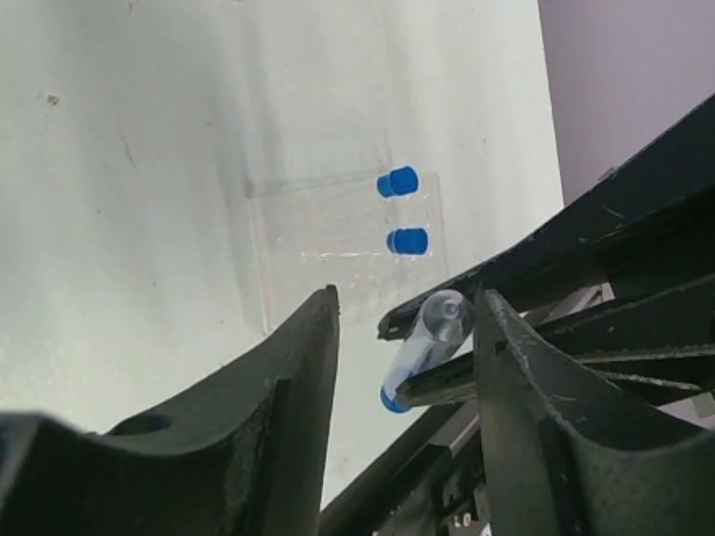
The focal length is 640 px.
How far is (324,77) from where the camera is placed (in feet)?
1.238

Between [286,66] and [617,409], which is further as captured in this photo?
[286,66]

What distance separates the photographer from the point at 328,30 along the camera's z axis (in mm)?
381

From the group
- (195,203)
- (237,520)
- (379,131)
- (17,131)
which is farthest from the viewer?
(379,131)

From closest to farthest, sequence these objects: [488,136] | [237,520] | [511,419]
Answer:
[237,520], [511,419], [488,136]

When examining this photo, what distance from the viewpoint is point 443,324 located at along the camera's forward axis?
14.5cm

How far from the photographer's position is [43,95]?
0.828ft

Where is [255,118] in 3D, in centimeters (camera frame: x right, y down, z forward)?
(-5.3, -7.9, 33.7)

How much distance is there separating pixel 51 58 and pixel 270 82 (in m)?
0.117

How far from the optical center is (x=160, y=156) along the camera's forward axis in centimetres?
29.4

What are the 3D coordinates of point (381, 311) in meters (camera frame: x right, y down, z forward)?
(0.016, 0.028, 0.424)

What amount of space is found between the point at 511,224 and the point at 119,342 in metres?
0.393

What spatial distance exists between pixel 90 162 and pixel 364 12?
0.218m

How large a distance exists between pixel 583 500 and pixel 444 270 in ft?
1.437

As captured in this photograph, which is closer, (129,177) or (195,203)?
(129,177)

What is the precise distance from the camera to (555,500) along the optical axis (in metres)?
0.063

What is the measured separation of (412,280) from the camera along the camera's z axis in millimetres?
452

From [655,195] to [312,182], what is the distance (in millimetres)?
254

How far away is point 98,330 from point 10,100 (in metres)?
0.096

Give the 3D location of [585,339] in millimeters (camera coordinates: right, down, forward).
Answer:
(52, 16, 142)

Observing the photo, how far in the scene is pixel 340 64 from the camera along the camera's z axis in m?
0.389

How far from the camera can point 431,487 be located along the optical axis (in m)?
0.471

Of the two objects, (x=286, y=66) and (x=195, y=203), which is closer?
(x=195, y=203)
